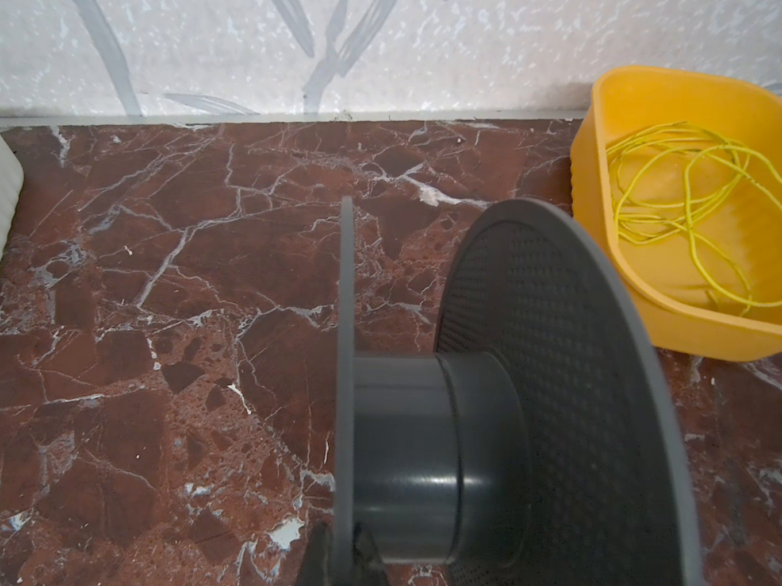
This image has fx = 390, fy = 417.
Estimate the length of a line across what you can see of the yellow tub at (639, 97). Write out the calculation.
Actual size ≈ 25.0 cm
Opposite edges: (643, 66), (773, 353)
Size in pixels = sqrt((773 - 643)^2 + (353 - 66)^2) = 315 px
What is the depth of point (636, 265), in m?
0.33
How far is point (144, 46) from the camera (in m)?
0.39
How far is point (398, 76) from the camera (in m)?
0.42
